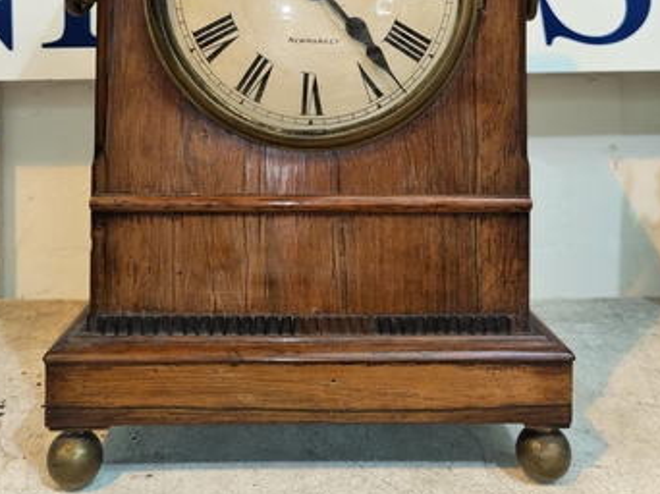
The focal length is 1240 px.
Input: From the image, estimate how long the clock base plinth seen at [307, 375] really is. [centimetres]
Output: 28.2 centimeters
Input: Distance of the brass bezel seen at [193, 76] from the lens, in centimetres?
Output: 68.3 centimeters
